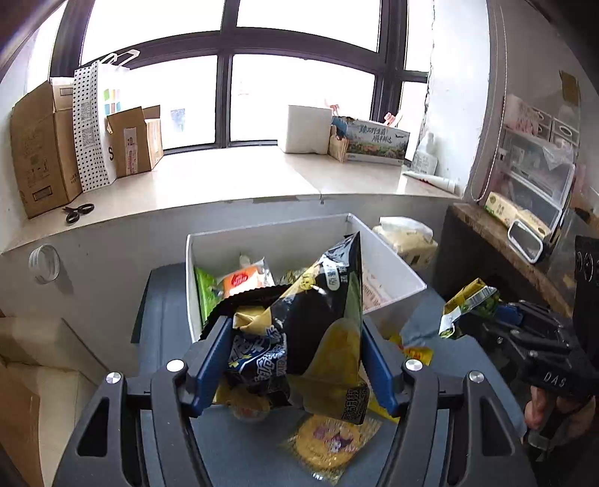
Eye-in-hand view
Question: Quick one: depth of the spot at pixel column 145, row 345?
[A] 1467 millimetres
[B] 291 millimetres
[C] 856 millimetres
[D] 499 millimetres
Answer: B

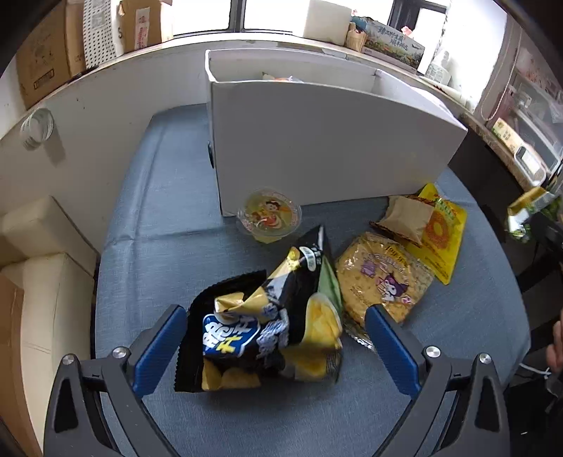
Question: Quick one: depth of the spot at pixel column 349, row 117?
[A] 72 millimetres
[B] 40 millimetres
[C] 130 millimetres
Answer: C

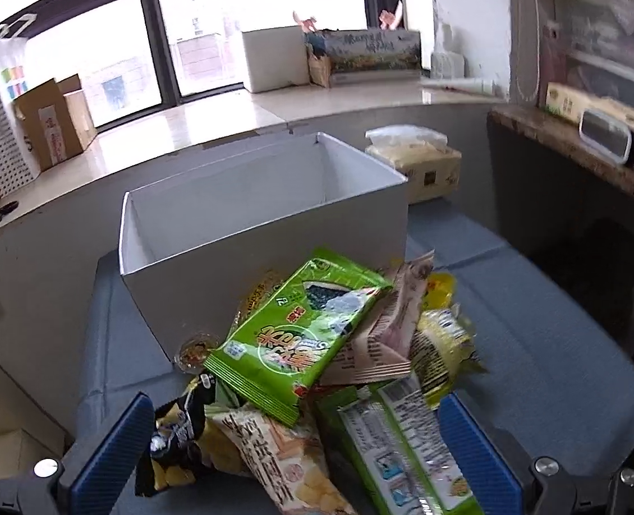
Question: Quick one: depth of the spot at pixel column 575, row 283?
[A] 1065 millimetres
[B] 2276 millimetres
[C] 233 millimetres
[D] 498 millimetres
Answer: A

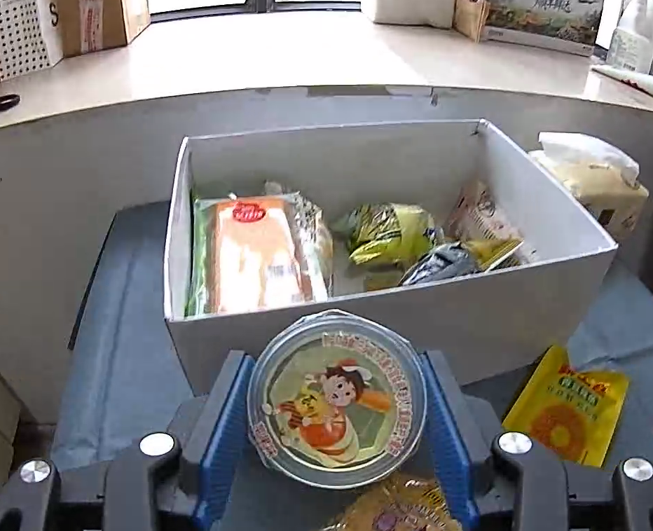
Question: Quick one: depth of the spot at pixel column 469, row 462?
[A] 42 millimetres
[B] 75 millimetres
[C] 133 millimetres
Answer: B

